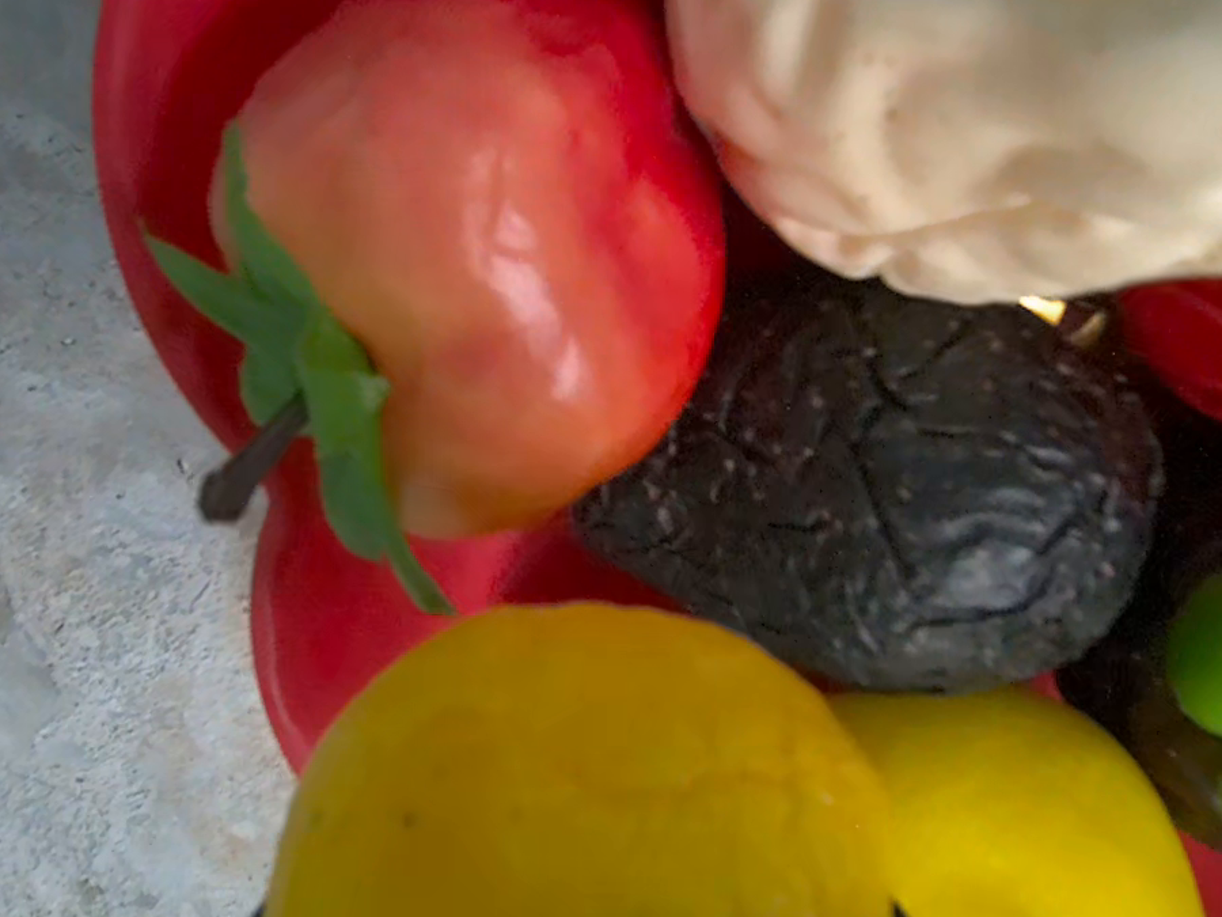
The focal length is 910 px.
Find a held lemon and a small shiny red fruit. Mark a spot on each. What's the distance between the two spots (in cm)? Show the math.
Held lemon: at (573, 883), depth ≈ 6.3 cm
Small shiny red fruit: at (478, 238), depth ≈ 8.6 cm
Difference across the image ≈ 4.5 cm
Depth difference = 8.6 - 6.3 = 2.3 cm
Total distance = √(difference across the image² + depth difference²) = √(4.5² + 2.3²) = 5.1 cm
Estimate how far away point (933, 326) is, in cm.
11.4
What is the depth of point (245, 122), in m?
0.091
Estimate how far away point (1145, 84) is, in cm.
6.5
